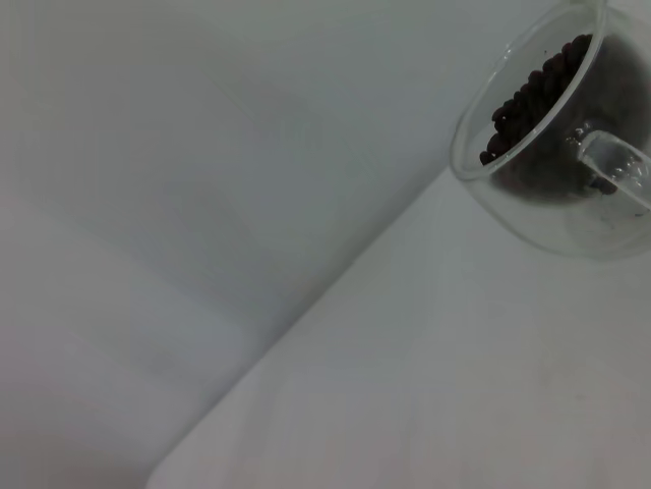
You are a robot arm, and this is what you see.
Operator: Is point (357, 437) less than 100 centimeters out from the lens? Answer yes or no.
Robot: Yes.
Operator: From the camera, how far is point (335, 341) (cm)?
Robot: 51.3 centimeters.
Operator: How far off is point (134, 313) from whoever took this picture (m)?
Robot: 0.659 meters.
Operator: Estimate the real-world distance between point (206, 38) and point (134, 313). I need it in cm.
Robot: 32.1 centimeters.
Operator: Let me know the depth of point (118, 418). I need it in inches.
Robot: 30.9 inches.
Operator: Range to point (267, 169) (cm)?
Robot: 53.5 centimeters.
